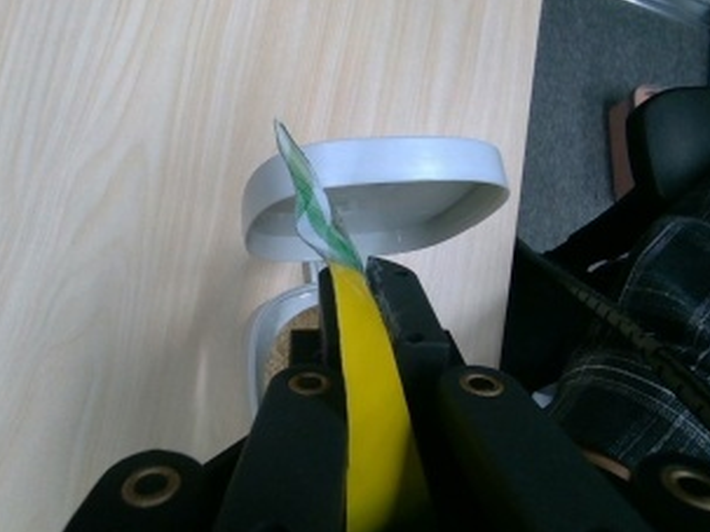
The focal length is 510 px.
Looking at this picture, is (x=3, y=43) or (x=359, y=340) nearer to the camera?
(x=359, y=340)

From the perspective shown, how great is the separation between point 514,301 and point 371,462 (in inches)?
12.89

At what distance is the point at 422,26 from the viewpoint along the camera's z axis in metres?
0.34

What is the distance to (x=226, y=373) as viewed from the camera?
0.898 feet

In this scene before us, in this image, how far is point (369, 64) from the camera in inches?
12.92

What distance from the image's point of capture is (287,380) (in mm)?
74

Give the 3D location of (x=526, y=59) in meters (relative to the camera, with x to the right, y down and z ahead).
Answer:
(0.118, -0.143, 0.362)

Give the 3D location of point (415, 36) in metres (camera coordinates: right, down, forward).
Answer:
(0.040, -0.153, 0.341)

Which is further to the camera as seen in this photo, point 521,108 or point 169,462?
point 521,108

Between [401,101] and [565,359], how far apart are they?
8.46 inches

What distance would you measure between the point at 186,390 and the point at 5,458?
9.3 centimetres

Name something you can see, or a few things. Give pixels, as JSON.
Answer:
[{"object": "yellow film", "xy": [362, 399]}]

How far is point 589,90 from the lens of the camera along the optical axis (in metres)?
1.20

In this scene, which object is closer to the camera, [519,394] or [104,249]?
[519,394]

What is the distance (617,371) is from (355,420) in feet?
0.75

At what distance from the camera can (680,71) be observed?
1.29 metres

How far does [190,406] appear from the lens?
26.6 cm

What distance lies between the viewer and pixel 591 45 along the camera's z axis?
122.1 cm
